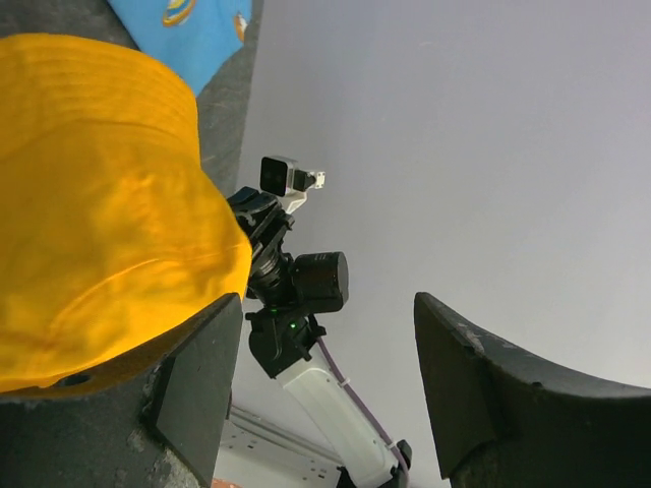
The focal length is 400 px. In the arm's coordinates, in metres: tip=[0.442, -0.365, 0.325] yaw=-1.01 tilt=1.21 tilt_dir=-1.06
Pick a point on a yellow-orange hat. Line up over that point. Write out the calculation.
Yellow-orange hat: pixel (123, 241)
Where the gripper would land: (73, 213)
Offset right in the picture ≈ 0.002 m
Offset up in the picture ≈ -0.014 m
Picture right, in the arm's axes = (cos(yaw), sin(yaw)) = (cos(-1.01), sin(-1.01)) = (0.532, -0.847)
Picture up, in the arm's axes = (-sin(yaw), cos(yaw)) = (0.847, 0.532)
Move = offset right × picture right + offset up × picture up = 0.002 × (0.532, -0.847) + (-0.014) × (0.847, 0.532) = (-0.011, -0.009) m
Target = tip + move = (0.442, -0.365) + (-0.011, -0.009) = (0.431, -0.374) m
Length of the move = √((-0.011)² + (-0.009)²) = 0.014 m
Lined up already (within 0.02 m)? 0.014 < 0.02, so yes
